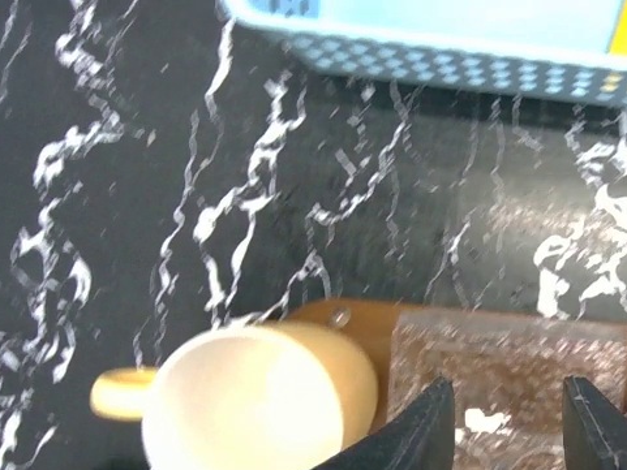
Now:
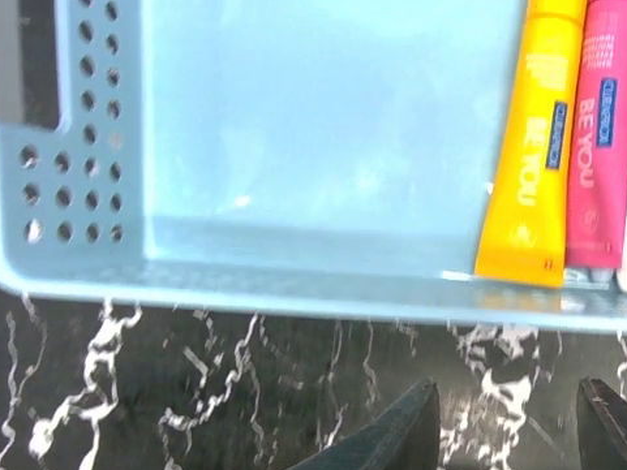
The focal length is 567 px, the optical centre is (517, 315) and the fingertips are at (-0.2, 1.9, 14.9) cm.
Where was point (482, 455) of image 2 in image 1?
[592, 264]
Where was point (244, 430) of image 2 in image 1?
[380, 227]
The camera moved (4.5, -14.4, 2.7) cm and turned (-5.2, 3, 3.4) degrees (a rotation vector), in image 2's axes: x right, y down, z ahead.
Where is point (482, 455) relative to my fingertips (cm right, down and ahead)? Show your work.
Same point in image 1: (592, 264)
Lens distortion: small
Corrected for the turn = (592, 264) rotated by (5.2, -3, -3.4) degrees = (558, 208)
Shift in y = 208 − 455 = -247 px
Pixels from centre = 208 − 315 = -107 px
Depth = (focal length × move down − pixels from centre × move ahead) ÷ shift = (567 × (-14.4) − (-107) × 2.7) ÷ (-247) = (-8164.8 − (-288.9)) ÷ (-247) = -7875.9 ÷ (-247) = 31.9 cm
Right of the camera = (x − centre x) × depth ÷ focal length = (482 − 517) × 31.9 ÷ 567 = -2.0 cm
Down from the camera = (y − centre y) × depth ÷ focal length = (455 − 315) × 31.9 ÷ 567 = 7.9 cm
From the fingertips = (right, down, depth) − fingertips = (-2.0, 7.9, 31.9) − (-0.2, 1.9, 14.9) = (-1.8, 6.0, 17.0) cm
Would closing now pinch that exact spot? no
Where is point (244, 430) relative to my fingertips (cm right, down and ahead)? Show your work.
Same point in image 1: (380, 227)
Lens distortion: small
Corrected for the turn = (380, 227) rotated by (5.2, -3, -3.4) degrees = (339, 181)
Shift in y = 181 − 430 = -249 px
Pixels from centre = 181 − 315 = -134 px
Depth = (focal length × move down − pixels from centre × move ahead) ÷ shift = (567 × (-14.4) − (-134) × 2.7) ÷ (-249) = (-8164.8 − (-361.8)) ÷ (-249) = -7803 ÷ (-249) = 31.3 cm
Right of the camera = (x − centre x) × depth ÷ focal length = (244 − 517) × 31.3 ÷ 567 = -15.1 cm
Down from the camera = (y − centre y) × depth ÷ focal length = (430 − 315) × 31.3 ÷ 567 = 6.3 cm
From the fingertips = (right, down, depth) − fingertips = (-15.1, 6.3, 31.3) − (-0.2, 1.9, 14.9) = (-14.9, 4.4, 16.4) cm
Would closing now pinch that exact spot? no
